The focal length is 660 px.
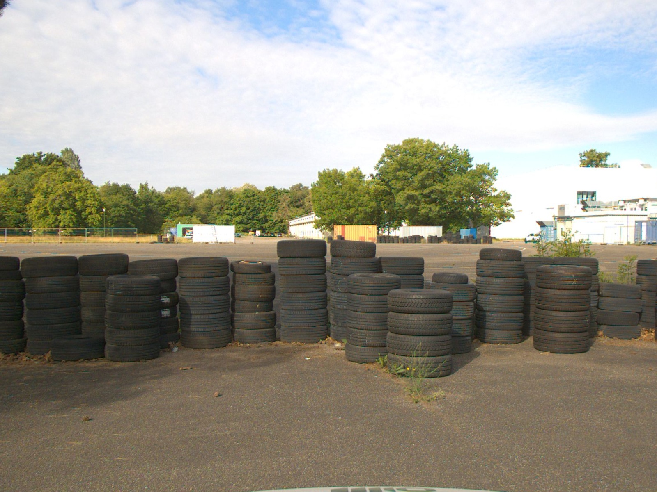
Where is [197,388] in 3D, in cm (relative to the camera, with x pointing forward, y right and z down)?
(642, -125, 130)

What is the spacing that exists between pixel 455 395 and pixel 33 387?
405 cm

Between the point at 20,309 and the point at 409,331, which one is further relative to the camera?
the point at 20,309

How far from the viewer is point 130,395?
20.1ft

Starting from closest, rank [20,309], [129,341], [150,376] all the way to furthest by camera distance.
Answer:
1. [150,376]
2. [129,341]
3. [20,309]

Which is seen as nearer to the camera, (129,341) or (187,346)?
(129,341)

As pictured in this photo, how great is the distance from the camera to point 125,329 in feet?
25.1

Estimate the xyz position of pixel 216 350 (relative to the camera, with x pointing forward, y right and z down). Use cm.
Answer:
(836, -140, 125)

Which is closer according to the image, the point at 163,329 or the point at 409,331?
the point at 409,331

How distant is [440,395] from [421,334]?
3.16 feet

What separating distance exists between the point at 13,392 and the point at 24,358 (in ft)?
6.14

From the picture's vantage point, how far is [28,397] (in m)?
6.06

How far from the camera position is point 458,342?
26.1 ft

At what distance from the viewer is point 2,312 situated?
8.18m

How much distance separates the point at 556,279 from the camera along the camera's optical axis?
26.6 ft

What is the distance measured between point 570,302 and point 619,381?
1.68 meters

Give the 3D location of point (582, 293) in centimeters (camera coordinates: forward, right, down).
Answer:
(798, 309, 56)

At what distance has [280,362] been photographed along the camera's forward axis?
7505 millimetres

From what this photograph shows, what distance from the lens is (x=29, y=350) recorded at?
8.20 m

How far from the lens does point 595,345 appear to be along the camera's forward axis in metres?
8.66

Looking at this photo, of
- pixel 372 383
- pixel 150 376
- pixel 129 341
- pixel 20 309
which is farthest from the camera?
pixel 20 309

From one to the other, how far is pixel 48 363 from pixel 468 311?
4960 mm

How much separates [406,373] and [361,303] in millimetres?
1165
